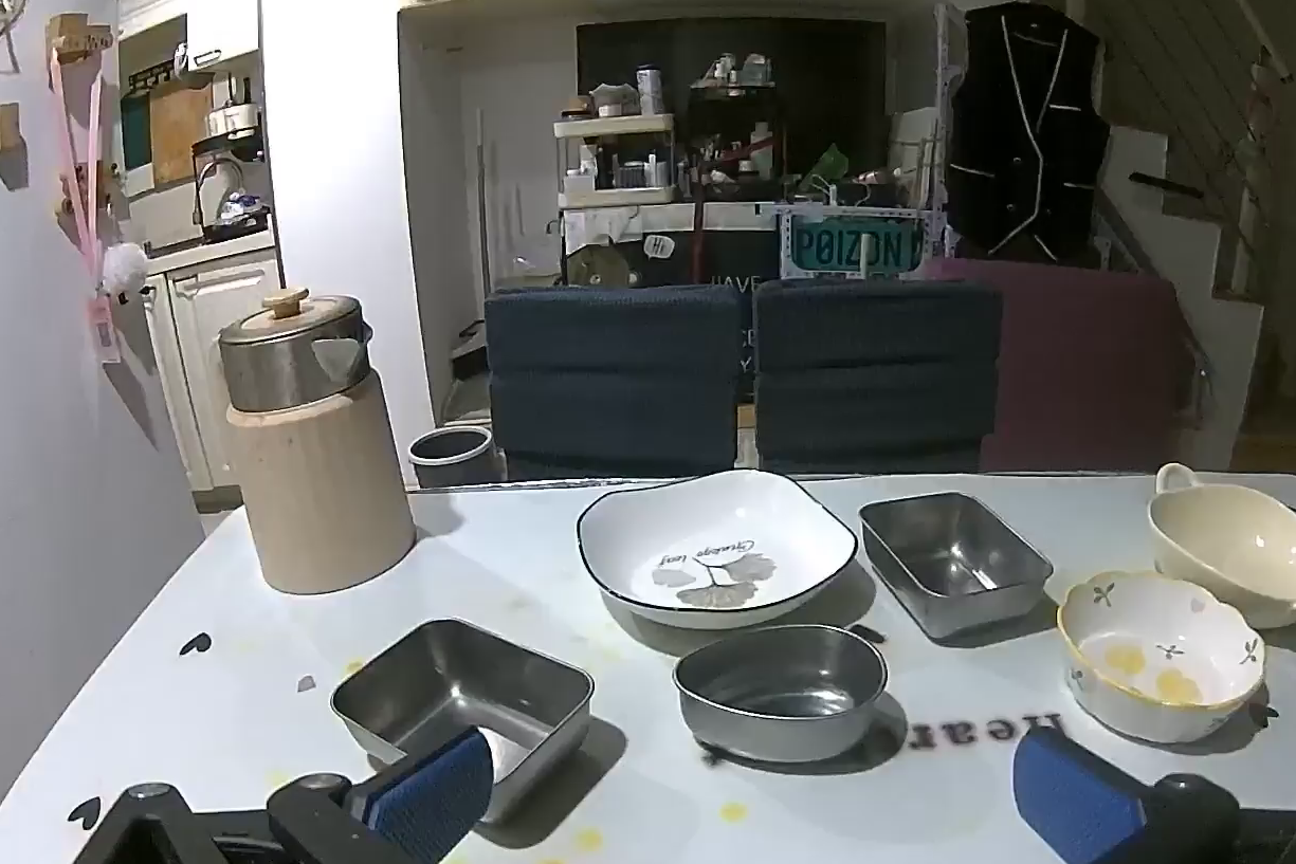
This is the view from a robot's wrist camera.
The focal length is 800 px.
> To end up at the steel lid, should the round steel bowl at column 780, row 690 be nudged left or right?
Left.
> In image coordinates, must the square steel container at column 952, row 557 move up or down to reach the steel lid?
Up.
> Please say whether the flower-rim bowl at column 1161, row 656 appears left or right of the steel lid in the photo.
Right.
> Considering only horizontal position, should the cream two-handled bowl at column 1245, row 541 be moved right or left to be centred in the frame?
Left.
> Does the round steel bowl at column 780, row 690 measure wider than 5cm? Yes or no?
Yes.
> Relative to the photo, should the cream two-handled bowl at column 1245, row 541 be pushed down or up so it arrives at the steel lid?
Up.
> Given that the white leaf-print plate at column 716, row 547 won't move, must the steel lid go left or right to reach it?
Right.
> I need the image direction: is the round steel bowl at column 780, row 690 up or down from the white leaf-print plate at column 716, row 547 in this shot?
Down.
